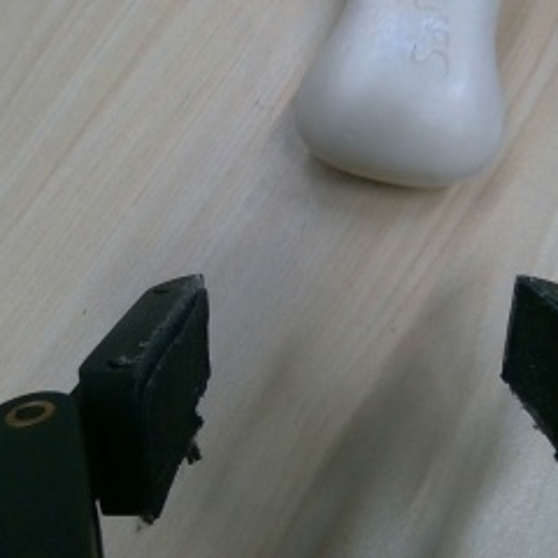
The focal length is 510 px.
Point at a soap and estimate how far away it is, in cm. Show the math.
Position in the image: (403, 89)
Opposite edges: (296, 94), (503, 94)
Apparent size = 503 - 296 = 207 px
Real size ~ 5.1 cm
Distance = focal length * real size / apparent size = 510 * 5.1 / 207 = 12.6 cm
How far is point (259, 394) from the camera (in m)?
0.133
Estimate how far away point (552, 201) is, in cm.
13.9
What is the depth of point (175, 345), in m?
0.080
